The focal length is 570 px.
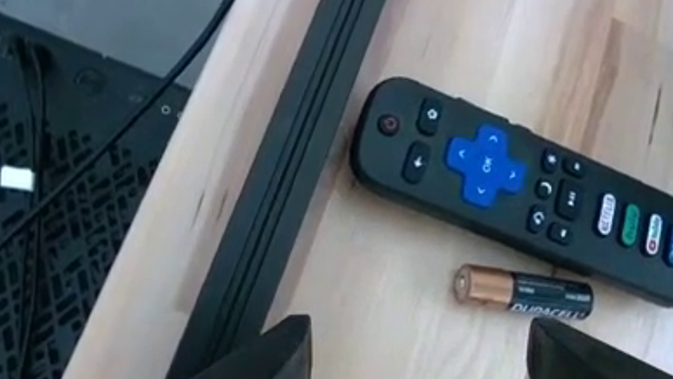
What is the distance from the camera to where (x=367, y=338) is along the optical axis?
0.18 metres

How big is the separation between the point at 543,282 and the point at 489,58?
8.8 cm

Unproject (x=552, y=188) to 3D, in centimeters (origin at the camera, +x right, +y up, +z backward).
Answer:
(7.3, 0.0, -18.8)

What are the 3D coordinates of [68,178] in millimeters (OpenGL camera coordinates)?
(-177, 7, -385)

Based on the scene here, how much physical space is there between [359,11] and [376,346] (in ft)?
0.35

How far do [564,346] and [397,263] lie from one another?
0.341 ft

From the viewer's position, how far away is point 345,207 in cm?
18.7

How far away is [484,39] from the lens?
0.722 ft

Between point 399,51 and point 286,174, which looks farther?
point 399,51

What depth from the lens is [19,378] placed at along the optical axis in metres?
0.36

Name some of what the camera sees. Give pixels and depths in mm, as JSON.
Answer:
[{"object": "black remote", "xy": [529, 190], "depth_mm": 187}]

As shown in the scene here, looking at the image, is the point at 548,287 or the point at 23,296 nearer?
the point at 548,287

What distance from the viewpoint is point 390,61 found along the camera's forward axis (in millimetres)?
206

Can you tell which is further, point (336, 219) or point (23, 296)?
point (23, 296)

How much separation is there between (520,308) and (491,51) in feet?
0.33

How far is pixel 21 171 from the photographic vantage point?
0.39 metres

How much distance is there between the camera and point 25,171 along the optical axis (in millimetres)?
389

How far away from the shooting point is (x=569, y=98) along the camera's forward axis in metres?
0.22
